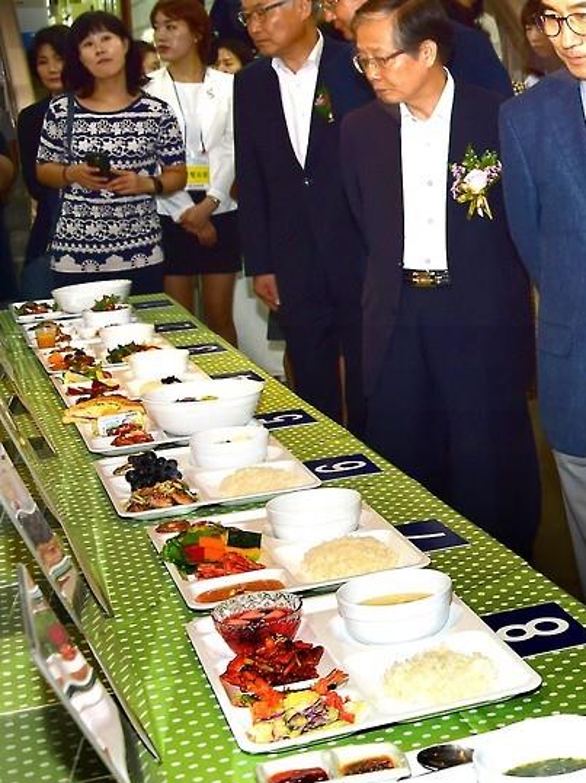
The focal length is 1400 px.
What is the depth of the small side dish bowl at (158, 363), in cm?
295.9
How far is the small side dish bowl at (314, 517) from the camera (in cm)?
188.6
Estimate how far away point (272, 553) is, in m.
1.824
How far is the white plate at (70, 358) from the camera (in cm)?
335.7
